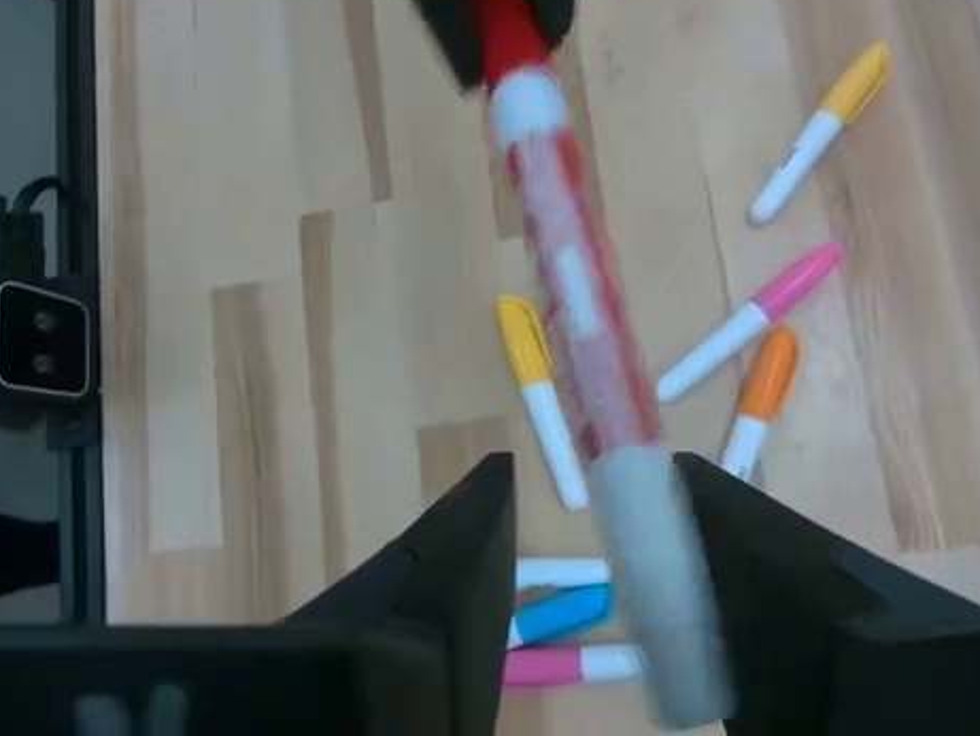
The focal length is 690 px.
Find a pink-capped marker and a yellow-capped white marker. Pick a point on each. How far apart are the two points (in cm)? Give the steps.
Pink-capped marker: at (804, 275), depth ≈ 26.4 cm
Yellow-capped white marker: at (519, 324), depth ≈ 27.9 cm
Difference in the image plane ≈ 11.1 cm
Depth difference = 27.9 - 26.4 = 1.5 cm
Straight-line distance = √(difference in the image plane² + depth difference²) = √(11.1² + 1.5²) = 11.2 cm
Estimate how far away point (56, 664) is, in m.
0.035
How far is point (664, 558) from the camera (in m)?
0.079
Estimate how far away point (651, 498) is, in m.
0.080
